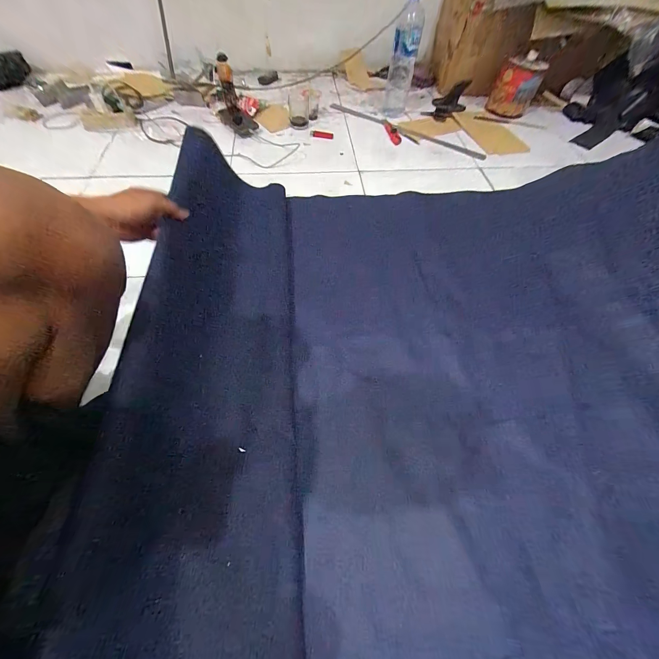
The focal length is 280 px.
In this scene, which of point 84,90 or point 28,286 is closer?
point 28,286

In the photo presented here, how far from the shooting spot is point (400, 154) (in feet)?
3.293

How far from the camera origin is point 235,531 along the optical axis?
42.5 cm

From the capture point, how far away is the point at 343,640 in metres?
0.362

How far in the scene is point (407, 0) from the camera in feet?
2.510

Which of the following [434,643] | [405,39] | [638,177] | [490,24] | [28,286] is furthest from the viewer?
[490,24]

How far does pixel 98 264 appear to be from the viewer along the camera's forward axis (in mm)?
230

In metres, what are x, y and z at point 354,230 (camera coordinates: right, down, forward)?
(0.069, -0.272, 0.764)

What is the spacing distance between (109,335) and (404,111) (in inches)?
47.81

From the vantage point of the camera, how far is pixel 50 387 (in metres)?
0.246

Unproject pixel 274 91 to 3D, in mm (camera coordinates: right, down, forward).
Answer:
(-213, -924, 1082)

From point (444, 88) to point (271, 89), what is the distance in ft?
2.213

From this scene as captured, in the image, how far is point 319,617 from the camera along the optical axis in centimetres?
37.0

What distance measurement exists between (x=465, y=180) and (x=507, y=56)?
50.1cm

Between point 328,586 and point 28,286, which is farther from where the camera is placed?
point 328,586

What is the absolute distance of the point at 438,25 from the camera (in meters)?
1.135

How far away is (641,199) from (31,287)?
1.129 meters

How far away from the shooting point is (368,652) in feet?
1.172

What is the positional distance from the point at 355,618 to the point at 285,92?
1.500 metres

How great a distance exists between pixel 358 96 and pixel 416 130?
379mm

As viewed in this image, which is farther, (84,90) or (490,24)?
(84,90)

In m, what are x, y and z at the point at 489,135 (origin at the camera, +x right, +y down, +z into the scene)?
(0.543, -0.657, 0.944)

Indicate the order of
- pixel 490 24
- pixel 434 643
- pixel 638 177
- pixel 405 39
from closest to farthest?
pixel 434 643
pixel 638 177
pixel 405 39
pixel 490 24
